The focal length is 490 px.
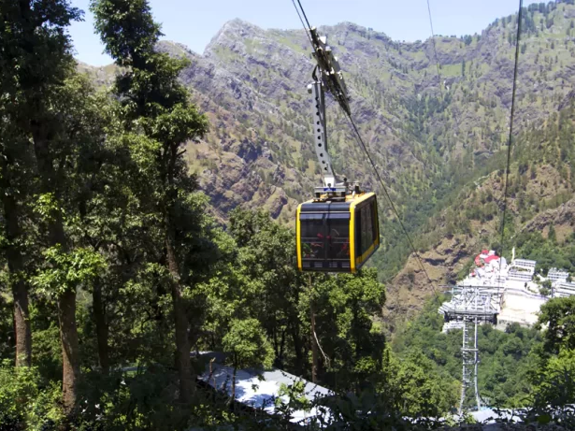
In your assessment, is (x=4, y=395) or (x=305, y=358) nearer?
(x=4, y=395)

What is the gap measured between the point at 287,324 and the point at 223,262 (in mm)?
15160

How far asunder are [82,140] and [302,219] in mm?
5271

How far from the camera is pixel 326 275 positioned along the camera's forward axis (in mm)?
23797

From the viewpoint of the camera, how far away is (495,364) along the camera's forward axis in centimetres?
6995

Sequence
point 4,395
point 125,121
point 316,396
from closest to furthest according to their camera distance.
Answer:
1. point 316,396
2. point 4,395
3. point 125,121

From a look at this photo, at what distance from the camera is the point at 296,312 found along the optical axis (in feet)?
87.3

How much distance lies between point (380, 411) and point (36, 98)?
9.48m

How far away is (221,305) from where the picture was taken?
46.8 ft

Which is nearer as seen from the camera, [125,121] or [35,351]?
[125,121]

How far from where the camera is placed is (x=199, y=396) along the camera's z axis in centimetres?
515

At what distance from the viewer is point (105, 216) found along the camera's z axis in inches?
487

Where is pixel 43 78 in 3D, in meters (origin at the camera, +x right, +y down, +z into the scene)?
(-4.94, -2.79, 10.12)

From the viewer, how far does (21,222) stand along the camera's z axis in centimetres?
1164

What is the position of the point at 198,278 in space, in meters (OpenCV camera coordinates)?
(-2.48, 1.76, 13.85)

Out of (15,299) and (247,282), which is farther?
(247,282)

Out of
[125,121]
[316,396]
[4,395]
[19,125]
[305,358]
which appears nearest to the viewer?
[316,396]

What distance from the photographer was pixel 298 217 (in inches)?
428

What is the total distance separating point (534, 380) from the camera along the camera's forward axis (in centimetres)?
630

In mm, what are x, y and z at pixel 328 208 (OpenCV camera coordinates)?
(897, -141, 10658)

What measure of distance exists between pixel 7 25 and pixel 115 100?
3813 millimetres

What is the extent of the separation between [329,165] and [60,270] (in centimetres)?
597

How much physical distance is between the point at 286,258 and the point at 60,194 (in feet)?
52.6
